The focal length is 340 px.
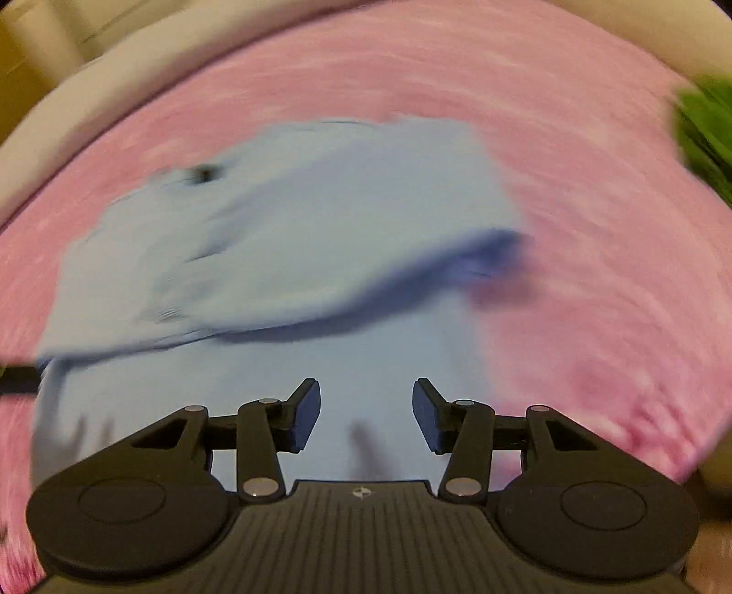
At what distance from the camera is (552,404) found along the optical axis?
182mm

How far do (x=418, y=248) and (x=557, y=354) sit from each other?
121 mm

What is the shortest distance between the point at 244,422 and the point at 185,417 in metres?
0.018

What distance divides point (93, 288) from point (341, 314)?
317mm

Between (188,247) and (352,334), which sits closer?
(352,334)

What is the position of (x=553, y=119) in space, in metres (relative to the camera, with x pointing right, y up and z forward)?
(0.212, 0.208, 0.287)

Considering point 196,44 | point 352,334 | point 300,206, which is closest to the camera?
point 352,334

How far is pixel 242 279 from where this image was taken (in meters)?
0.265

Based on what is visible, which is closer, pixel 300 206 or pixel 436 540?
pixel 436 540

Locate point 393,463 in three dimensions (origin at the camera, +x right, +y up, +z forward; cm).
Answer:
(1.9, -9.0, 18.2)

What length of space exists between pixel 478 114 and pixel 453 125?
0.056 m

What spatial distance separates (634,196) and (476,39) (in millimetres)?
372

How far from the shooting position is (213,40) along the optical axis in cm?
48.3

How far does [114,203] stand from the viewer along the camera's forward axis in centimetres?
37.7

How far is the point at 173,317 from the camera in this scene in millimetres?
263

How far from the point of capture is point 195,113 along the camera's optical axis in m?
0.430

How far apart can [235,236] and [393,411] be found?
0.207 meters

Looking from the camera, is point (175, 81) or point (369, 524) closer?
point (369, 524)

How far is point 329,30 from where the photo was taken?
0.486m

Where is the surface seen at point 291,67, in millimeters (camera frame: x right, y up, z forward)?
(-111, 386, 433)

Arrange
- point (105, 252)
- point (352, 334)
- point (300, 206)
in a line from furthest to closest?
1. point (105, 252)
2. point (300, 206)
3. point (352, 334)

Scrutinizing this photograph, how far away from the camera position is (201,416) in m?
0.084

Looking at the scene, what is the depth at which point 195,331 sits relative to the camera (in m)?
0.251
